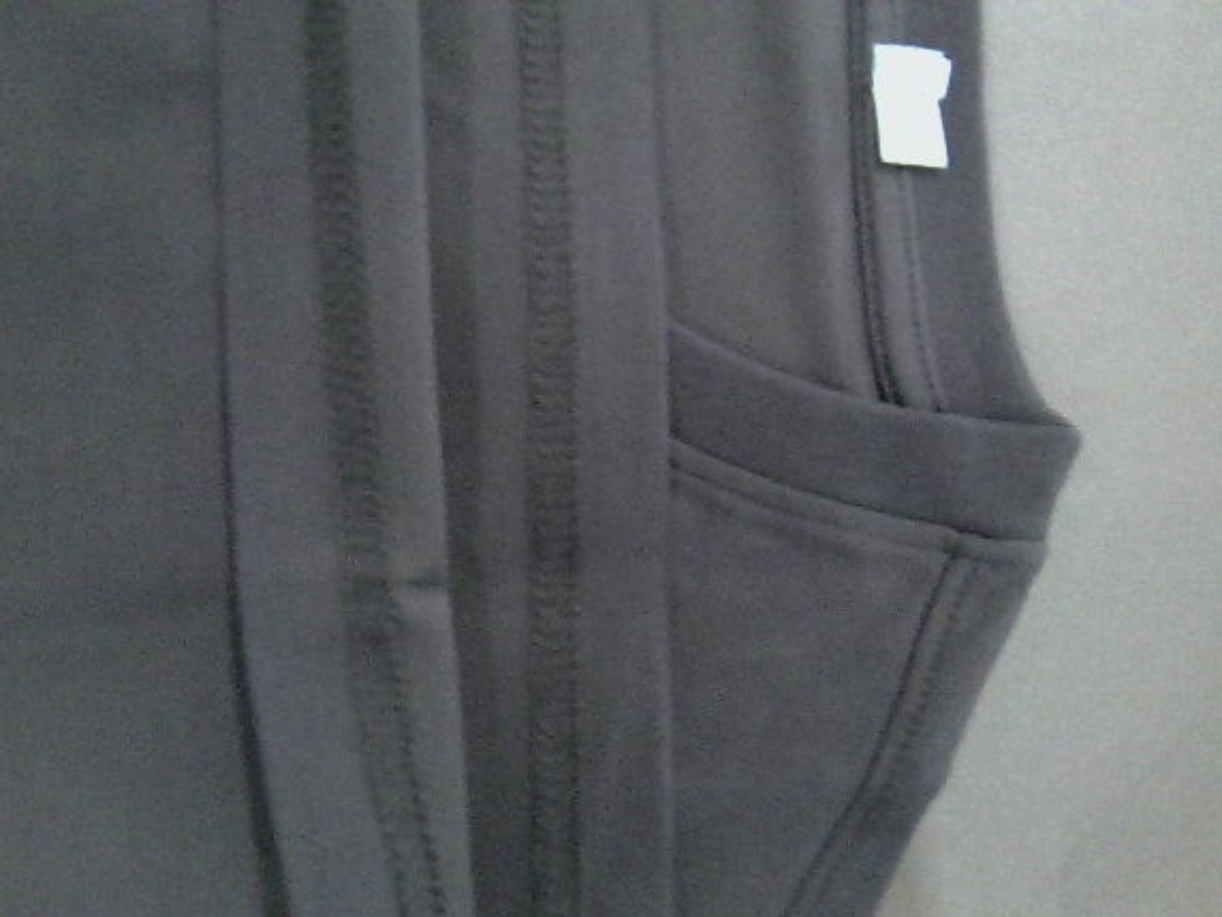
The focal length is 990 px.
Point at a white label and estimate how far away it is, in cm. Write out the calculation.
Location: (911, 75)
Opposite edges: (908, 165), (911, 47)
Span in pixels = sqrt((911 - 908)**2 + (165 - 47)**2) = 118 px
Actual span ~ 2.0 cm
Distance from the camera = focal length * actual span / span in pixels = 990 * 2.0 / 118 = 16.8 cm
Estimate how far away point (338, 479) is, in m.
0.149
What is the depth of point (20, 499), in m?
0.144
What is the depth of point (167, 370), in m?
0.148
